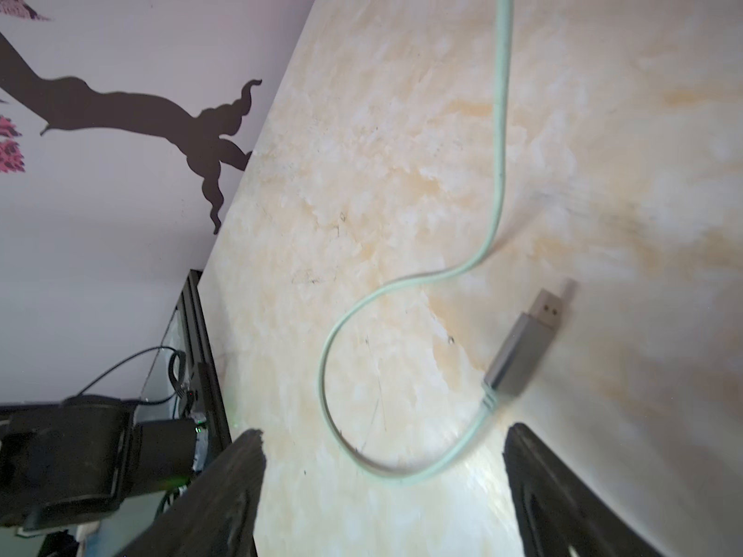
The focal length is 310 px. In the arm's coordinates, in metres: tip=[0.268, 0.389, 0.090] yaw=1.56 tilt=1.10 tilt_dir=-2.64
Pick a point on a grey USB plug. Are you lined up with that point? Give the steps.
Grey USB plug: pixel (524, 347)
Going straight down, the gripper lands at: (492, 431)
Error right in the image ~ 0.024 m
Error up in the image ~ 0.031 m
Image right, in the arm's axes = (cos(yaw), sin(yaw)) = (cos(1.56), sin(1.56)) = (0.011, 1.000)
Image up, in the arm's axes = (-sin(yaw), cos(yaw)) = (-1.000, 0.011)
Move = error right * image right + error up * image up = 0.024 * (0.011, 1.000) + 0.031 * (-1.000, 0.011) = (-0.031, 0.024) m
New position = tip + move = (0.268, 0.389) + (-0.031, 0.024) = (0.237, 0.413) m
Distance to move = sqrt((-0.031)**2 + 0.024**2) = 0.039 m
Lined up (within 0.02 m)? 0.039 >= 0.02, so no
